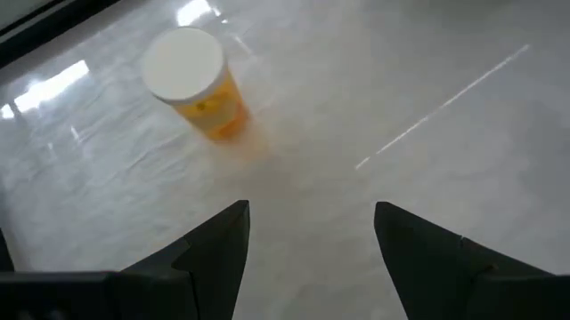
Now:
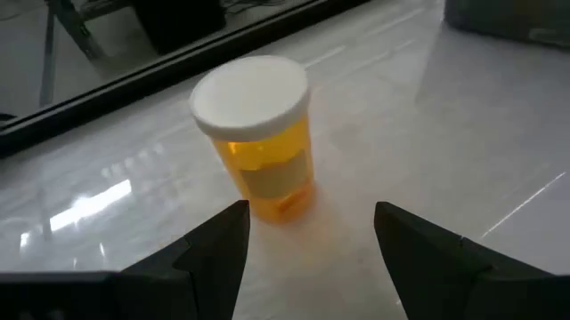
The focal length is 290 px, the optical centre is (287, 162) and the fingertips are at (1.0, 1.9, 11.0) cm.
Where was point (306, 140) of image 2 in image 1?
[234, 89]
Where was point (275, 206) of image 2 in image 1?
[217, 131]
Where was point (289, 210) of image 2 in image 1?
[227, 131]
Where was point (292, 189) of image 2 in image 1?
[228, 120]
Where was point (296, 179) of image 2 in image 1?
[229, 112]
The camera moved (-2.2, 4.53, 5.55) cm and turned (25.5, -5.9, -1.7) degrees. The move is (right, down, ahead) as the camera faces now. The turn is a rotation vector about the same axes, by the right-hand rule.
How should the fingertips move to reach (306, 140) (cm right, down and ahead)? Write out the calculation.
Match in image 1: (234, 89)
Lens distortion: small
Without the rotation = (234, 89) rotated by (-25.5, 5.9, 1.7) degrees = (266, 219)
Disparity in y = 219 - 140 = 79 px
Pixels from centre = 219 - 162 = 57 px
Depth = (focal length * move down - pixels from centre * move ahead) / disparity = (290 * 4.53 - 57 * 5.55) / 79 = (1313.7 - 316.35) / 79 = 997.35 / 79 = 12.6 cm
Right of the camera = (x - centre x) * depth / focal length = (306 - 287) * 12.6 / 290 = 0.8 cm
Down from the camera = (y - centre y) * depth / focal length = (140 - 162) * 12.6 / 290 = -1.0 cm
From the fingertips = (right, down, depth) - fingertips = (0.8, -1.0, 12.6) - (1.0, 1.9, 11.0) = (-0.2, -2.9, 1.6) cm
If I closed now, would that point be between the fingertips? no
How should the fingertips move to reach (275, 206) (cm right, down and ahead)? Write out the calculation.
Match in image 1: (217, 131)
Lens distortion: small
Without the rotation = (217, 131) rotated by (-25.5, 5.9, 1.7) degrees = (245, 262)
Disparity in y = 262 - 206 = 56 px
Pixels from centre = 262 - 162 = 100 px
Depth = (focal length * move down - pixels from centre * move ahead) / disparity = (290 * 4.53 - 100 * 5.55) / 56 = (1313.7 - 555) / 56 = 758.7 / 56 = 13.5 cm
Right of the camera = (x - centre x) * depth / focal length = (275 - 287) * 13.5 / 290 = -0.6 cm
Down from the camera = (y - centre y) * depth / focal length = (206 - 162) * 13.5 / 290 = 2.0 cm
From the fingertips = (right, down, depth) - fingertips = (-0.6, 2.0, 13.5) - (1.0, 1.9, 11.0) = (-1.6, 0.1, 2.5) cm
If I closed now, would that point be between the fingertips? no
